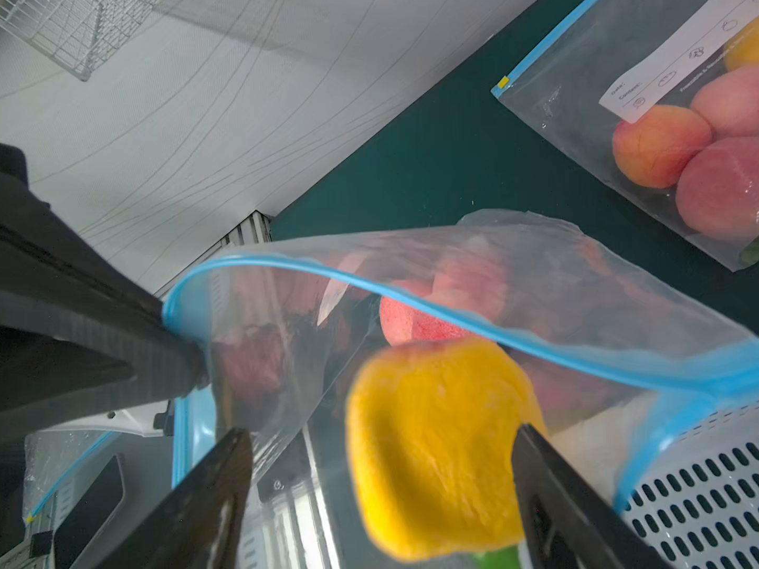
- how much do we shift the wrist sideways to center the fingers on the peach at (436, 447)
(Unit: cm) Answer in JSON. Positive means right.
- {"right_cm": 1.8}
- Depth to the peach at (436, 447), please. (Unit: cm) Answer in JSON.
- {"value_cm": 11.0}
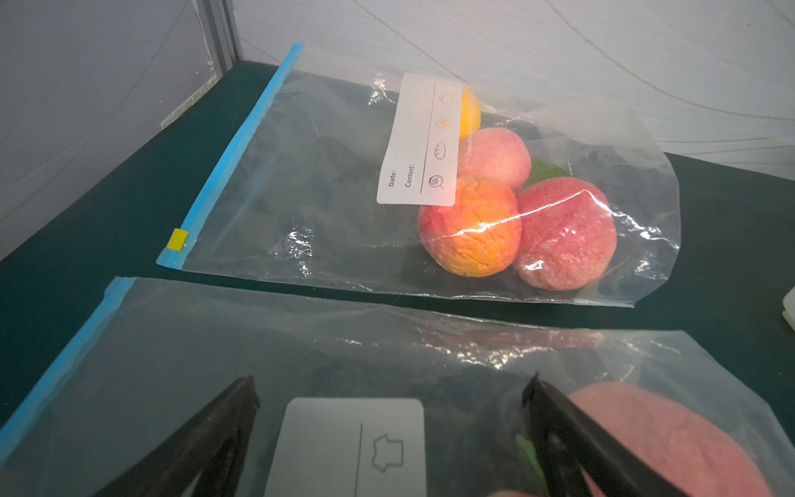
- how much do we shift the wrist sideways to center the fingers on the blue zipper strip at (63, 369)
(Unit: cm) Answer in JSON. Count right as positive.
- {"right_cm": -16.3}
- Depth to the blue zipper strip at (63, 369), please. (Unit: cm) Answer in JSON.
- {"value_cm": 13.7}
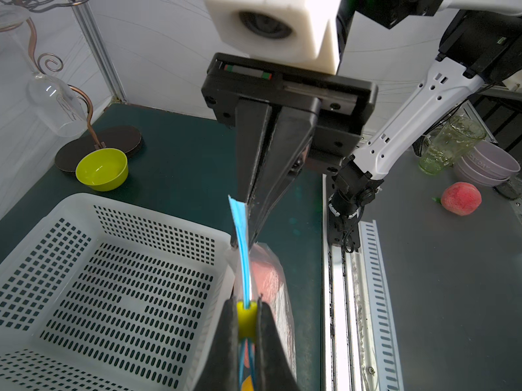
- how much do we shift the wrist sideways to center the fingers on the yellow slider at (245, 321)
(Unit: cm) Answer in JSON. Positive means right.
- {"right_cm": -0.2}
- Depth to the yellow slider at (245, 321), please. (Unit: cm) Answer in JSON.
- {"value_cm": 8.5}
